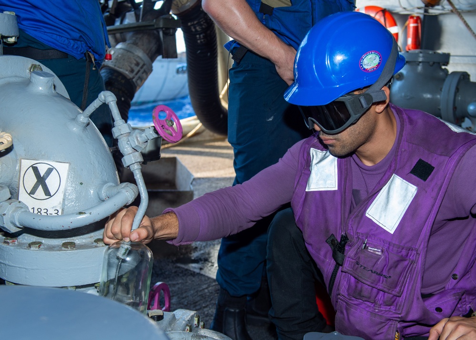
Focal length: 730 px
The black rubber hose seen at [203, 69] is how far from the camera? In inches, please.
144.2 inches
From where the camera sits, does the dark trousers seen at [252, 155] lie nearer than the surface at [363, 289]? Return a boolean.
false
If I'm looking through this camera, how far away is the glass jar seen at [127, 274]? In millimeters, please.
1760 millimeters
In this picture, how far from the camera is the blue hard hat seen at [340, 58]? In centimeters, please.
185.7 centimeters
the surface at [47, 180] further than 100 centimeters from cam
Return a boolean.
true
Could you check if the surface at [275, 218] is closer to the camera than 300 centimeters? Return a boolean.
true
